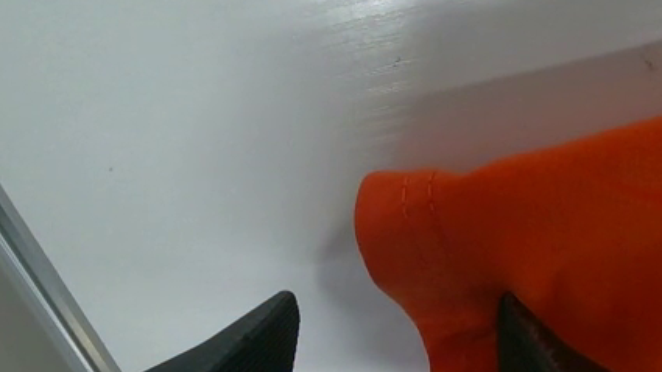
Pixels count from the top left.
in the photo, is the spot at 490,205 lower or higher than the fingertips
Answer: Higher.
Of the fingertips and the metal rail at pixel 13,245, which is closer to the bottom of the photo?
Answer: The fingertips.
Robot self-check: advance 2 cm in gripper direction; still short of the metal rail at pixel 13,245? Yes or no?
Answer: Yes.
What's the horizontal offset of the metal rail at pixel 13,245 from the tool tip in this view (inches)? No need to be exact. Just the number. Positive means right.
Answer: -5
